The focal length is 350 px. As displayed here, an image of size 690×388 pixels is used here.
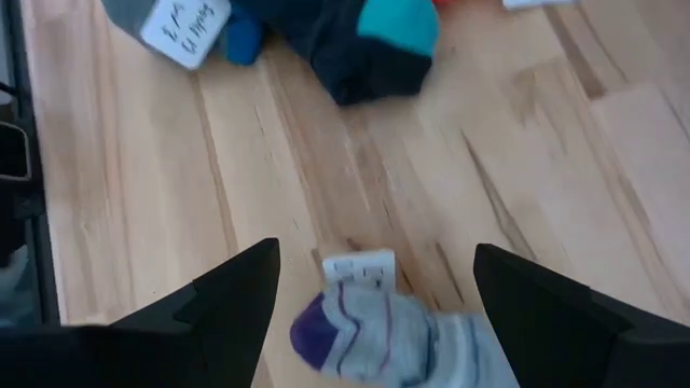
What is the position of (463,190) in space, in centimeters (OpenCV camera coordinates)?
(6.6, -0.4, 20.0)

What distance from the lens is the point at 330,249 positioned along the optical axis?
210 millimetres

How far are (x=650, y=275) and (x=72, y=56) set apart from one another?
41.3 centimetres

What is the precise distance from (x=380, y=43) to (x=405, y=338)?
0.143 meters

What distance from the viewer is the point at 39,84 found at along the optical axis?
276 mm

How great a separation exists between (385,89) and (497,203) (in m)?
0.090

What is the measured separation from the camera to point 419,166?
207 millimetres

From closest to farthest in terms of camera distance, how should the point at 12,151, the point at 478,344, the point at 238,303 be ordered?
the point at 238,303 < the point at 478,344 < the point at 12,151

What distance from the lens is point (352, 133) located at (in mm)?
219

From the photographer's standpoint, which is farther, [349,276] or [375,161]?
[375,161]

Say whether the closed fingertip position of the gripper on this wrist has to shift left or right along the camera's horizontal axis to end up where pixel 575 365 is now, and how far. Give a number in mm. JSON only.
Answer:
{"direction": "right", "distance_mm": 34}

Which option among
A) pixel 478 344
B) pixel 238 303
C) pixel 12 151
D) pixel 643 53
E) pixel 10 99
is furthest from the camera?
pixel 10 99

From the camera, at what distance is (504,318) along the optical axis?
9.0cm

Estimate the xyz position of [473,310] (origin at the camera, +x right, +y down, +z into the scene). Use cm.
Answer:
(6.9, 6.2, 19.0)

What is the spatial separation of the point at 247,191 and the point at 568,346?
194 millimetres

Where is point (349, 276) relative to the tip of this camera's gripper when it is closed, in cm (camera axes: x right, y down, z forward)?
(-0.9, 2.1, 6.4)

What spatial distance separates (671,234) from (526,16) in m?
0.143

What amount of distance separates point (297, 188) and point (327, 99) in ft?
0.198

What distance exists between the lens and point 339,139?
22.0 centimetres

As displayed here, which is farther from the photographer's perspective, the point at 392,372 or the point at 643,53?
the point at 643,53

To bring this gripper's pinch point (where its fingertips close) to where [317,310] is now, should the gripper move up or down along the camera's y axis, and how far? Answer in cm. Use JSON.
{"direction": "down", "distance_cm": 3.6}

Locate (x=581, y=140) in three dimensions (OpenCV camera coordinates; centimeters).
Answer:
(12.9, -3.1, 19.2)

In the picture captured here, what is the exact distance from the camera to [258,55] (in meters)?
0.240

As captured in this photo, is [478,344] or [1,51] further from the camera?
[1,51]

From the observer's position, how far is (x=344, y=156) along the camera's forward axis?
21.7 centimetres

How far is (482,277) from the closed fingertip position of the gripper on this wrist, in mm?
30

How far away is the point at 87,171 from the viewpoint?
25.4 cm
